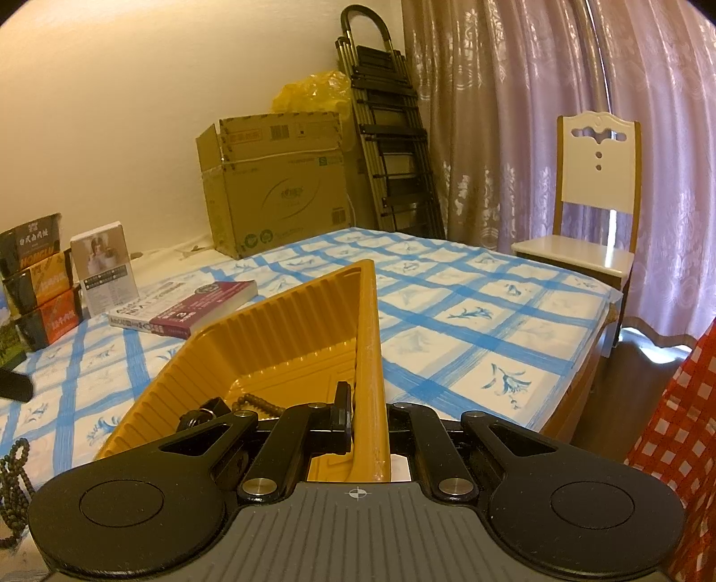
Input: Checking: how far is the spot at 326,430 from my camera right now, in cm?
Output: 8.7 cm
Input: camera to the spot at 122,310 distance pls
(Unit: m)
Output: 0.524 m
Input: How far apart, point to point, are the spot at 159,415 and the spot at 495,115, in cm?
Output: 166.7 cm
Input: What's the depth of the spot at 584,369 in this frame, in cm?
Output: 30.8 cm
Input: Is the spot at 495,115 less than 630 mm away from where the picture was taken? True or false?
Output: False
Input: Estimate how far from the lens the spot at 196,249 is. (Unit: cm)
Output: 108.8 cm
